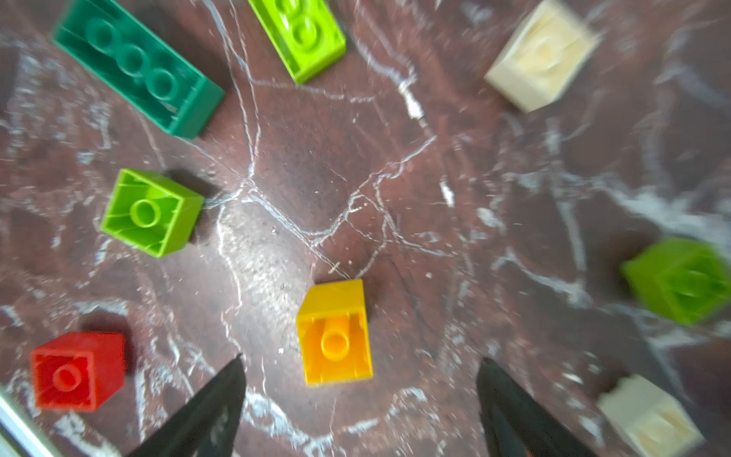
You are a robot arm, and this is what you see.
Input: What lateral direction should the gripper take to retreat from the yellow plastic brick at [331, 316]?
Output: Right.
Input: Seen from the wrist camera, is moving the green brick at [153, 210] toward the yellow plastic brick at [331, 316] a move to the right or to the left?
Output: Right.
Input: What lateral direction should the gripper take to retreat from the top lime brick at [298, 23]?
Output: Right.
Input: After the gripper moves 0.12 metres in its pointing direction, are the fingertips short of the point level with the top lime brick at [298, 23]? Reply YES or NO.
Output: NO.
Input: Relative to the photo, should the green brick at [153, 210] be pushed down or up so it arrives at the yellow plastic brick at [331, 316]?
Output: Down.
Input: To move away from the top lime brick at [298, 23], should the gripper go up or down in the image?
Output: Down.
